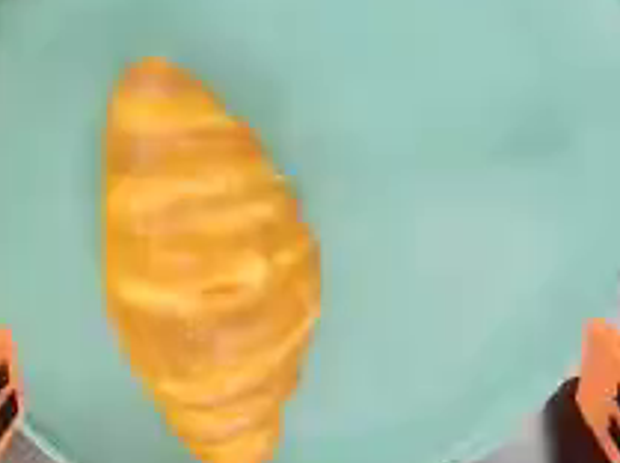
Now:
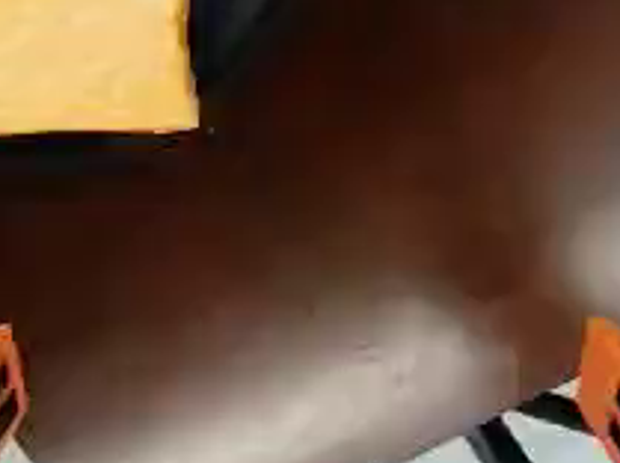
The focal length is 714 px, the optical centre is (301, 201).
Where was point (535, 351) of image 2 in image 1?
out of view
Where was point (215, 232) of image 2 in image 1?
out of view
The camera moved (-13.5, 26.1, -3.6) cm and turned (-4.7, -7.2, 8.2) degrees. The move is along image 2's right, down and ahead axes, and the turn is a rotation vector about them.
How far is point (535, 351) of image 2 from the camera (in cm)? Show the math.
In image 1: out of view, so can't triangulate
Depth ≈ 39.7 cm
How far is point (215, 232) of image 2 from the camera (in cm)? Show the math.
In image 1: out of view, so can't triangulate
Depth ≈ 33.3 cm
